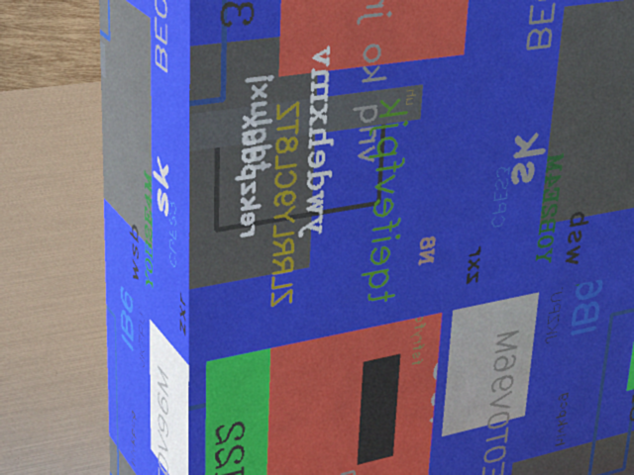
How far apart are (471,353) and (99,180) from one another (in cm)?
54.8

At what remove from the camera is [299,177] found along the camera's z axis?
1.032ft

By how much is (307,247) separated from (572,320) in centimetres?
8.5

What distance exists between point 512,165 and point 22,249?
0.49 meters

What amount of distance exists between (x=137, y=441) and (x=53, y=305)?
0.37 meters

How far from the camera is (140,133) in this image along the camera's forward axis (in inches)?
12.79

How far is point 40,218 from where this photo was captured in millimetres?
821

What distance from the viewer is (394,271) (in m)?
0.34

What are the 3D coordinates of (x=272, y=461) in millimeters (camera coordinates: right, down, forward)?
(-10, 53, 342)

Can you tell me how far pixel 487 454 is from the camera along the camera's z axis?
0.38 metres

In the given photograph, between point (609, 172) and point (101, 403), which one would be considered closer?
point (609, 172)

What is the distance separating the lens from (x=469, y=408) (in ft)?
1.20

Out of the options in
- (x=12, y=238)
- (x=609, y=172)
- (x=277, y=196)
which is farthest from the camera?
(x=12, y=238)

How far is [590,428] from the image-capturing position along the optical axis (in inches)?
15.33

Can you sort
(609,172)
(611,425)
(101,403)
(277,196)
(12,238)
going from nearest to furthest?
(277,196), (609,172), (611,425), (101,403), (12,238)

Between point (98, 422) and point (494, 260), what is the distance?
0.32 metres

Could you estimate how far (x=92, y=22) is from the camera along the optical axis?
9.571ft

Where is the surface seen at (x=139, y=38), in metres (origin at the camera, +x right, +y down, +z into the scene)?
(-0.039, -0.044, 0.316)

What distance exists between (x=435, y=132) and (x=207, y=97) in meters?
0.06

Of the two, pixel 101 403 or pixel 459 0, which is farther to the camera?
pixel 101 403

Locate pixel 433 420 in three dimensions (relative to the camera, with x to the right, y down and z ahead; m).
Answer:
(0.029, 0.046, 0.361)

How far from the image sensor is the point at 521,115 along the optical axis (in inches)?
13.23

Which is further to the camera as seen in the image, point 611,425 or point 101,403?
point 101,403
